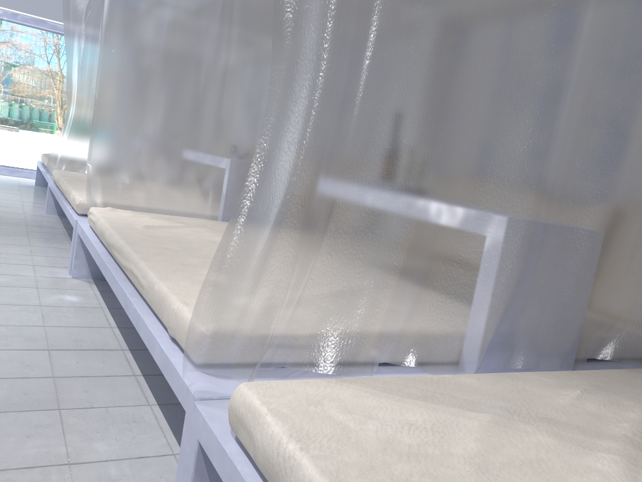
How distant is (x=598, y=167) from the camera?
62.8 inches

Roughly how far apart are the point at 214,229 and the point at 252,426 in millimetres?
1989

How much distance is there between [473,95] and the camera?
1.32 metres

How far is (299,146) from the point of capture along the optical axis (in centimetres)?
111

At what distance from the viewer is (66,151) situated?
4947mm

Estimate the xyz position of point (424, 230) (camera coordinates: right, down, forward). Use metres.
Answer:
(0.24, -0.02, 1.31)

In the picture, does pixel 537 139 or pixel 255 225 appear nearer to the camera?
pixel 255 225

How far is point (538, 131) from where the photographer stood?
1395 mm

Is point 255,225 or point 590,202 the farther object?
point 590,202

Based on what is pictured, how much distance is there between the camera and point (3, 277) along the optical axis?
283 centimetres

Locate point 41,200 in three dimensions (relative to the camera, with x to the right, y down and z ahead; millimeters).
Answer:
(-2740, -393, 5686)

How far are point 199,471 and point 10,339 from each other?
1296 mm

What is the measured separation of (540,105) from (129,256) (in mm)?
1360

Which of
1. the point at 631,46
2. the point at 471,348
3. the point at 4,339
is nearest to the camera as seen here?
the point at 471,348

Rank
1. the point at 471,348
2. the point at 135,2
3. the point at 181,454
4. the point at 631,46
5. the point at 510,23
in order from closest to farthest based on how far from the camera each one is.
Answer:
1. the point at 181,454
2. the point at 510,23
3. the point at 471,348
4. the point at 631,46
5. the point at 135,2

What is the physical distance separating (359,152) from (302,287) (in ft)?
1.02

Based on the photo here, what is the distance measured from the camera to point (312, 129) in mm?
1104

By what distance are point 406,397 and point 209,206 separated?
96.7 inches

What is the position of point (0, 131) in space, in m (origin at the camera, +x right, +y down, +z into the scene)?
(-4.80, -1.64, 8.66)

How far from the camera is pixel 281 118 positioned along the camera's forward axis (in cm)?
117

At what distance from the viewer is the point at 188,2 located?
3116 mm

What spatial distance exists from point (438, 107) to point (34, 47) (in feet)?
29.8
